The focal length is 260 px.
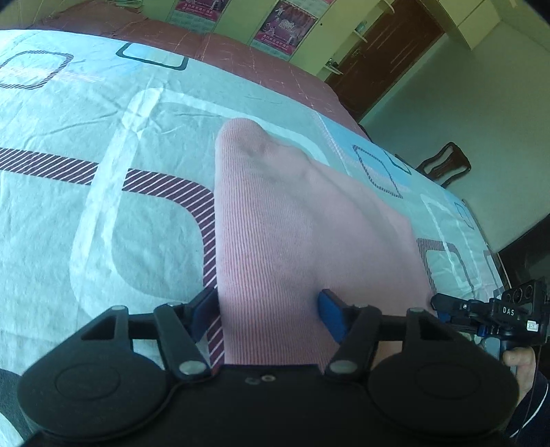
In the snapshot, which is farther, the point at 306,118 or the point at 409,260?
the point at 306,118

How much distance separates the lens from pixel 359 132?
1.255m

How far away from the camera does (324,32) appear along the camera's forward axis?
1.753 meters

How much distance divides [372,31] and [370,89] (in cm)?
85.0

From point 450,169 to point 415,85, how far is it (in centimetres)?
134.4

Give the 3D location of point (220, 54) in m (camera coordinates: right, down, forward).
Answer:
(-0.239, -0.871, 1.014)

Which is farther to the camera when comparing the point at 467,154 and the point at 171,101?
the point at 467,154

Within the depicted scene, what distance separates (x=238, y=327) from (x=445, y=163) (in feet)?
9.040

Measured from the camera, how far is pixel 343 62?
2.415 metres

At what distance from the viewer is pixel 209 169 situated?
0.210 metres

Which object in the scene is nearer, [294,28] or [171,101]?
[171,101]

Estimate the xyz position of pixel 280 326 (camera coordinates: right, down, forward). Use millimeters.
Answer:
(6, 49, 127)

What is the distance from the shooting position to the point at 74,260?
114 mm

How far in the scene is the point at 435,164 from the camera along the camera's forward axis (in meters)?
2.182

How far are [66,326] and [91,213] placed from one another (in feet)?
0.243

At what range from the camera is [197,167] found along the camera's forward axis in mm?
203

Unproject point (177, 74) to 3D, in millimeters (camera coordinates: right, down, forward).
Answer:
(-118, -205, 269)

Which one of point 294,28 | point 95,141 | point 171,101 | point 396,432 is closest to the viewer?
point 396,432

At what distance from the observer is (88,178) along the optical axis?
14.4 centimetres

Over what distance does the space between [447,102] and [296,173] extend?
10.113 ft

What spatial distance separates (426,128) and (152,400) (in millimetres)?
3191

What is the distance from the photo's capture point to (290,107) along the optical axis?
38.0 cm

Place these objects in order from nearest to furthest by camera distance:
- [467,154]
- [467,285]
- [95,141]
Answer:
[95,141], [467,285], [467,154]
